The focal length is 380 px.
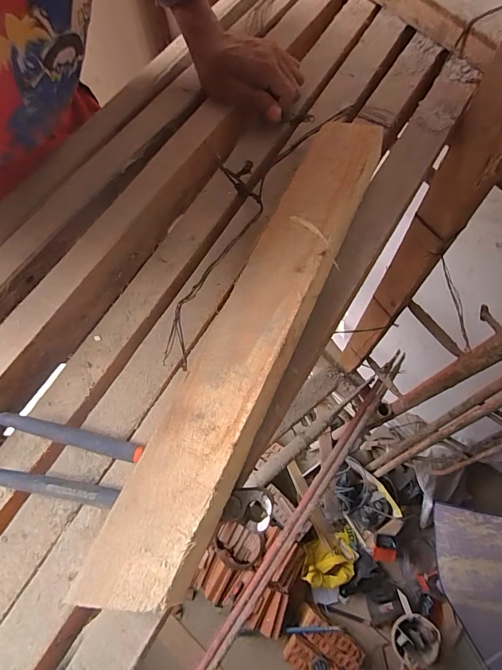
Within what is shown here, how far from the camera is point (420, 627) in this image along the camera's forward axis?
2181 mm

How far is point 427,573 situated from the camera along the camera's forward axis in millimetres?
2304

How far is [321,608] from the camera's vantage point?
7.768ft

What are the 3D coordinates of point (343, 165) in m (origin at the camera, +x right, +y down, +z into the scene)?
(0.078, -0.143, 0.316)

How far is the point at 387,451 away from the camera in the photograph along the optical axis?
246.8 centimetres

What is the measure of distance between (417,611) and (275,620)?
33.30 inches

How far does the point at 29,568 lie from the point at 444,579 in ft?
8.670

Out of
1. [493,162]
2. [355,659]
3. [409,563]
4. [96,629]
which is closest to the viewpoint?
[96,629]

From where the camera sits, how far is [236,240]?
34.6 cm

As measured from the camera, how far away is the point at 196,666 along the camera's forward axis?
2.945ft

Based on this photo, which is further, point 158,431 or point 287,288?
point 287,288

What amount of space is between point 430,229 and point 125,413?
459 mm

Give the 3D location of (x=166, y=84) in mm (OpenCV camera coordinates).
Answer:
(-93, -276, 414)

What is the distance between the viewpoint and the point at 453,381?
0.764m

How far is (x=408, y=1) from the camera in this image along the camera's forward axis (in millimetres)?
409

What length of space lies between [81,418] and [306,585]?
8.680ft

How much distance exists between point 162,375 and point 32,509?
0.447 feet

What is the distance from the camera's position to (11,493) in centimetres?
30.0

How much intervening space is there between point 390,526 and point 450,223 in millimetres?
2325

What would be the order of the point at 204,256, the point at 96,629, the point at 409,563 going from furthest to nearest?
the point at 409,563, the point at 204,256, the point at 96,629

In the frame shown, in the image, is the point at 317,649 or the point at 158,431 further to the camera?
the point at 317,649

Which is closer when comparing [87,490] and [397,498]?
[87,490]

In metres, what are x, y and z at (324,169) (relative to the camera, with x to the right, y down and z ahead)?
(0.063, -0.140, 0.318)
